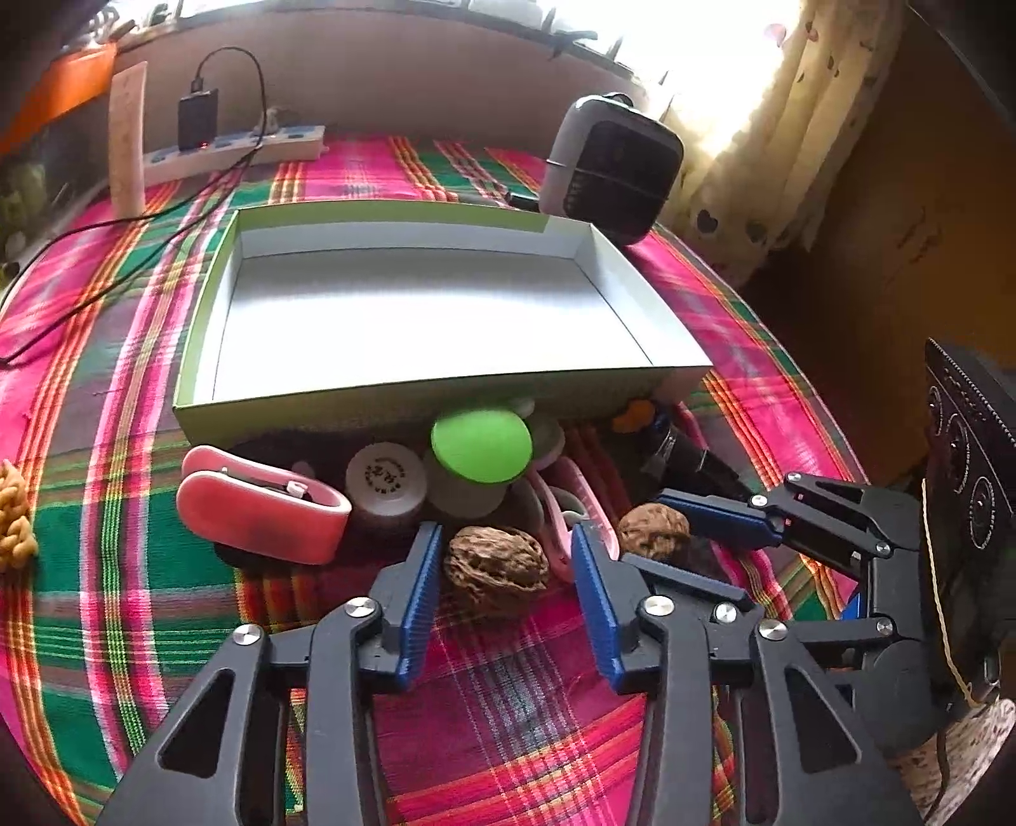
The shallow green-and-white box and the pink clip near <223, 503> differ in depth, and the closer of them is the pink clip.
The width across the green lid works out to 3.2 centimeters.
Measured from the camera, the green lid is 12.2 centimeters away.
